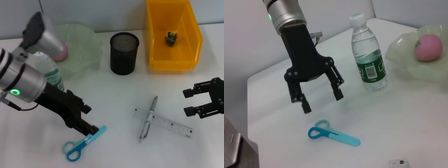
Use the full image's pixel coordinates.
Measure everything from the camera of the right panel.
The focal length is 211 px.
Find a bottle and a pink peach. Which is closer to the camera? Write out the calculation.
Bottle: at (367, 55), depth ≈ 45.1 cm
Pink peach: at (427, 47), depth ≈ 50.0 cm
Comparison: 45.1 < 50.0
Closer: bottle
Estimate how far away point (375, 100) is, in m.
0.48
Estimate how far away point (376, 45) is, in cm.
45.1
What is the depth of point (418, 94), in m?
0.45
